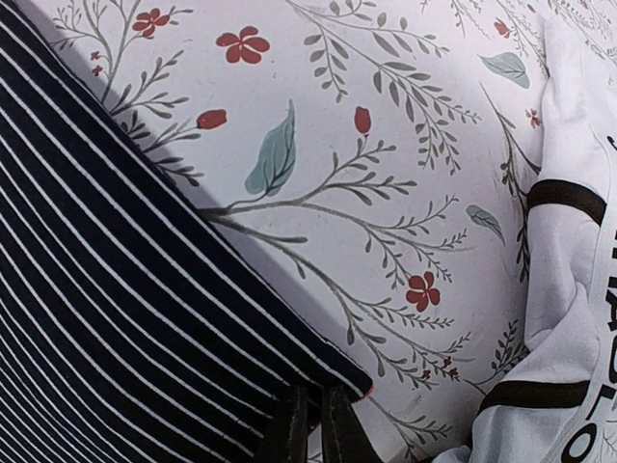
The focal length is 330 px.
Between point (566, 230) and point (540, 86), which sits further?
point (540, 86)

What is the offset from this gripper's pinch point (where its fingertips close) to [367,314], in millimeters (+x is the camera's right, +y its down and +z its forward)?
(17, -24, 10)

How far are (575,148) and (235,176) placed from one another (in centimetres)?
13.7

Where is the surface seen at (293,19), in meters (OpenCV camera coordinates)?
(-0.006, -0.075, 0.101)

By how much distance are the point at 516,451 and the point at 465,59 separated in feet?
0.52

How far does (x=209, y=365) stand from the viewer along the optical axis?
88 millimetres

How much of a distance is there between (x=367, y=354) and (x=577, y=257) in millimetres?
96

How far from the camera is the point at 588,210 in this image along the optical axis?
0.10 m

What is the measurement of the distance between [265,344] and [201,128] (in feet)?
0.22

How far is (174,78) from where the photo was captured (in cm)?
9.2

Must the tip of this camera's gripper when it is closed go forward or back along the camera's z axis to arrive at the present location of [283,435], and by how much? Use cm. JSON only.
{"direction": "back", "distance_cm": 2.8}

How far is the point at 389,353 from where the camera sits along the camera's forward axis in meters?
0.10

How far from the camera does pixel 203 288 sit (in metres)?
0.09

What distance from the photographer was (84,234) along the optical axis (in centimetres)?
8.1

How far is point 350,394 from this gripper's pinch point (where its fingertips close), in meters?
0.01

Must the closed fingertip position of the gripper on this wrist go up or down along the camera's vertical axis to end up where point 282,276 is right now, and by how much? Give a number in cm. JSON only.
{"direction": "up", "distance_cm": 3.8}

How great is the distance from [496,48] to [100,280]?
0.18 m

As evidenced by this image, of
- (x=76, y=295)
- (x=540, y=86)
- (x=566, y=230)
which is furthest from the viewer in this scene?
(x=540, y=86)

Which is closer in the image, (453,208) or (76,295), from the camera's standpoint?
(76,295)

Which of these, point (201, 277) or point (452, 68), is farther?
point (452, 68)

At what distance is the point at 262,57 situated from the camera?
9.8cm

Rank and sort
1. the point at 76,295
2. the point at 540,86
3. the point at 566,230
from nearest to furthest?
the point at 76,295, the point at 566,230, the point at 540,86

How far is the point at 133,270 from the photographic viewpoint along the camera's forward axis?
0.08m

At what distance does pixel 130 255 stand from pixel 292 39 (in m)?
0.09

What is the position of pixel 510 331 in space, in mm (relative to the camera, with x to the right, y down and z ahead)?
(85, 44, 118)

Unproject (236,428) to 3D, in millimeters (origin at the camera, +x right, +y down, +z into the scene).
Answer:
(-23, 64, 90)

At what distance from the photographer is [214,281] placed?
3.49 inches
